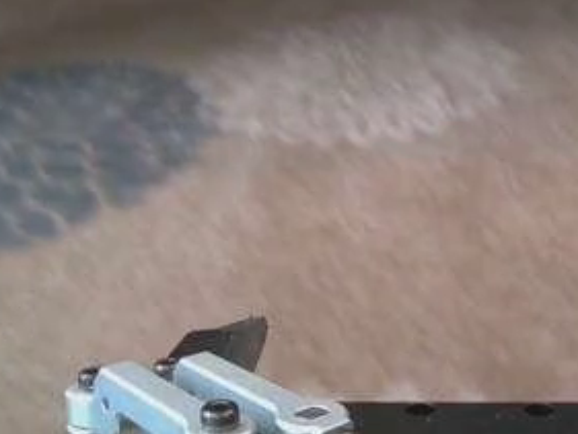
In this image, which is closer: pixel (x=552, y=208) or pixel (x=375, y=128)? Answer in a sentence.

Of pixel (x=375, y=128) and pixel (x=552, y=208), the one nearer the lens is pixel (x=552, y=208).

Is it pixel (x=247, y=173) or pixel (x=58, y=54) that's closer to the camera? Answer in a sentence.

Measured from the camera, the closer of pixel (x=247, y=173) and pixel (x=58, y=54) is pixel (x=247, y=173).

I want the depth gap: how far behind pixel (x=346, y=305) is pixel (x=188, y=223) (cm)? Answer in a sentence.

Relative to the camera, pixel (x=188, y=223) is deeper than pixel (x=346, y=305) by 10.5 cm.

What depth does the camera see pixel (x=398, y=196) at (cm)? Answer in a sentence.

The estimated depth of pixel (x=398, y=196) from the camera is 61.8 cm.

